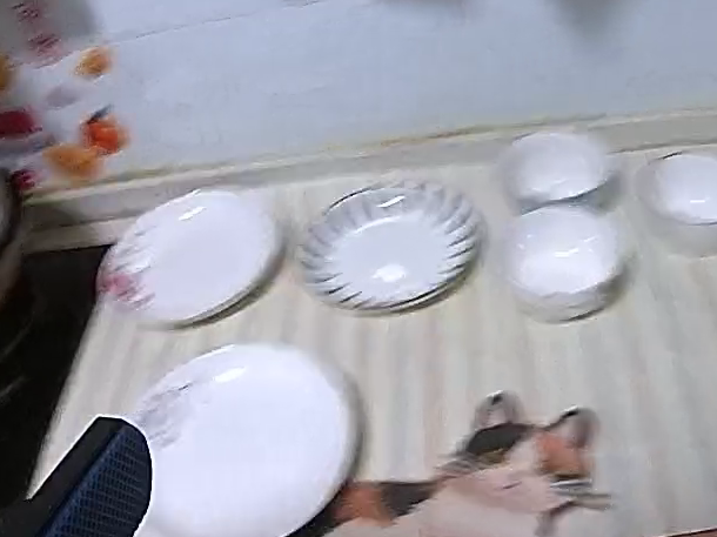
1. Is the horizontal gap from the white bowl @ (563,262) to the left edge bigger than half the image width?
Yes
2. If one sentence says the white bowl @ (563,262) is not left of centre and another says the white bowl @ (563,262) is not right of centre, which sentence is wrong, the first or the second?
The second
